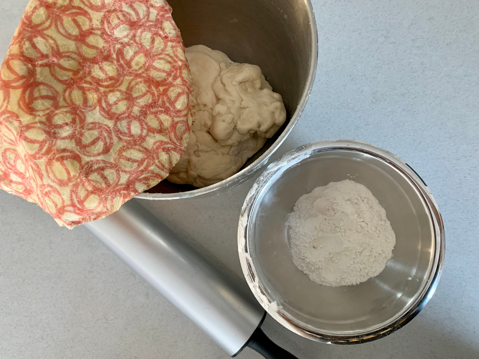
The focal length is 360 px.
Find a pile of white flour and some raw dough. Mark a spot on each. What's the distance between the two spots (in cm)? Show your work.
Pile of white flour: pixel (340, 234), depth ≈ 36.7 cm
Raw dough: pixel (225, 117), depth ≈ 33.2 cm
Offset across the image ≈ 16.0 cm
Depth offset = 36.7 − 33.2 = 3.5 cm
Straight-line distance = √(offset across the image² + depth offset²) = √(16.0² + 3.5²) = 16.4 cm
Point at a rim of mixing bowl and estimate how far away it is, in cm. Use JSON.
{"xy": [278, 308], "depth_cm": 34.4}
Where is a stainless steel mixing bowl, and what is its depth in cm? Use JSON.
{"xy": [353, 300], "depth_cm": 38.1}
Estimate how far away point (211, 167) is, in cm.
34.7
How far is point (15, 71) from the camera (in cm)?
23.5
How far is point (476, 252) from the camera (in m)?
0.404
